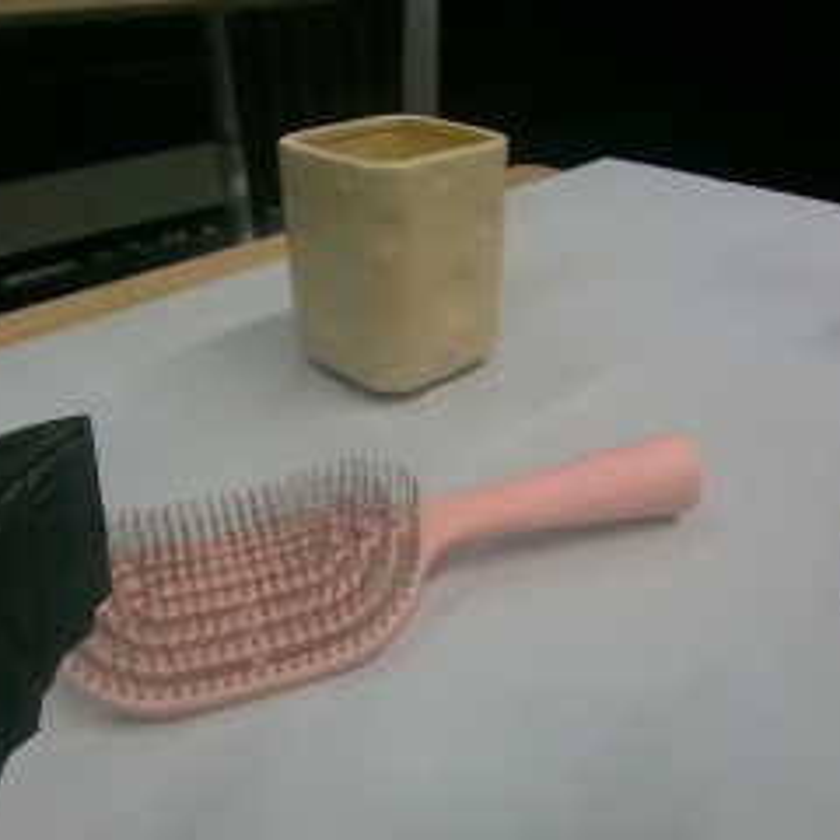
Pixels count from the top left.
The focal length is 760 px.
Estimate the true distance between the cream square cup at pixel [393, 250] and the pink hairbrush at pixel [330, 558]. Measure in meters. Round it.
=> It comes to 0.14 meters.
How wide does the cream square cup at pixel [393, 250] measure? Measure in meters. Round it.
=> 0.10 meters wide.
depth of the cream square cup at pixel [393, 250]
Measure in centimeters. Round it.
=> That's 32 centimeters.
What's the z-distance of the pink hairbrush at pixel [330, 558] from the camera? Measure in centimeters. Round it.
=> Somewhere near 25 centimeters.
